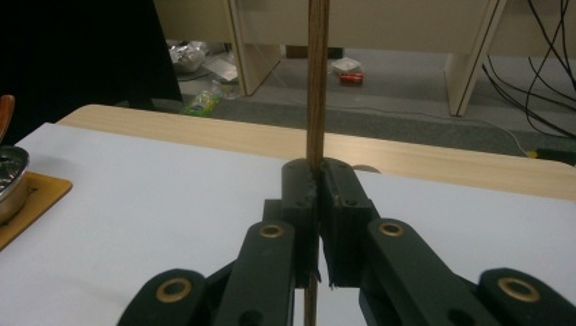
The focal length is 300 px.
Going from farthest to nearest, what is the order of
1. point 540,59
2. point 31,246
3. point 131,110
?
point 540,59 → point 131,110 → point 31,246

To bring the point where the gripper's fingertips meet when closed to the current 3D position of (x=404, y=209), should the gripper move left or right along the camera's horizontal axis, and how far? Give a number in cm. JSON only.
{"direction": "right", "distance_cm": 11.1}

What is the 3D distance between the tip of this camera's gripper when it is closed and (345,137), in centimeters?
33.5

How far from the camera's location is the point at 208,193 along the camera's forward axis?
34.3cm

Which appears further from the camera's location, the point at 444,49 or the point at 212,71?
the point at 212,71

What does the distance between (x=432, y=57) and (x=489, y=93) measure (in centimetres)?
54.0

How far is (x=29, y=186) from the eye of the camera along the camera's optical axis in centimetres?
37.2

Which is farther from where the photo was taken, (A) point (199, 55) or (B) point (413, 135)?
(A) point (199, 55)

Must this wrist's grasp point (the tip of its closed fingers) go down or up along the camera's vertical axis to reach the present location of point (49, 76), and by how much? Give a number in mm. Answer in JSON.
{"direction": "up", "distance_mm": 339}

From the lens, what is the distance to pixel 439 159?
0.386 meters

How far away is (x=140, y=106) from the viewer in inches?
63.66

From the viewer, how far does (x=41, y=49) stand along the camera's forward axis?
3.496 feet

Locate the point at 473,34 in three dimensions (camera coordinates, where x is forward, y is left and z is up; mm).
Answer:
(1299, -822, 572)

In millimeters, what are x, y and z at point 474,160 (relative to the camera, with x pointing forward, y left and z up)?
(379, -241, 3)

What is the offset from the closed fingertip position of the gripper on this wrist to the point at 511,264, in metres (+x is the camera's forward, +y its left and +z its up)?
(0.141, -0.184, -0.081)

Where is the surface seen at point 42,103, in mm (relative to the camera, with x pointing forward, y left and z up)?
(1129, 945, 230)

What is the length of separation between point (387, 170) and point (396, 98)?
1.503m

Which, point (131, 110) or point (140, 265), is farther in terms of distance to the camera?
point (131, 110)

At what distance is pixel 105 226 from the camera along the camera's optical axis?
32.0cm

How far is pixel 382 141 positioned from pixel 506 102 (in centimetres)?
162.4

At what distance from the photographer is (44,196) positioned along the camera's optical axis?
35.7 cm

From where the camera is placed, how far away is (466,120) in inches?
60.04

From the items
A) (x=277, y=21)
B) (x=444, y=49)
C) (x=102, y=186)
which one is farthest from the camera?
(x=277, y=21)

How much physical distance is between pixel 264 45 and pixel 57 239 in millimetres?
1819

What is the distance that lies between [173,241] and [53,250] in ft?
0.411

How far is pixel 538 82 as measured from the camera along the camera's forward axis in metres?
1.727

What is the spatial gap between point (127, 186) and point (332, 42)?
4.548ft
